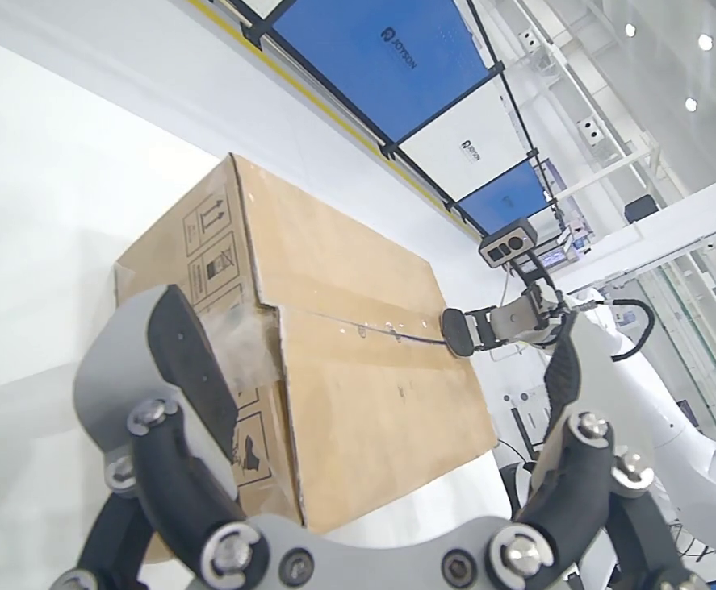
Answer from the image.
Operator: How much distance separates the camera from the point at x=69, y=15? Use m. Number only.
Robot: 1.24
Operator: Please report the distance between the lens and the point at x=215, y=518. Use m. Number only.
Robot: 0.07
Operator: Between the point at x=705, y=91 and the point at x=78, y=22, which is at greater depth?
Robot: point at x=705, y=91
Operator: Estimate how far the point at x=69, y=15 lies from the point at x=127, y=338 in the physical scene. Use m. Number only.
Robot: 1.73
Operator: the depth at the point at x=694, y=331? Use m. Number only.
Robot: 5.46
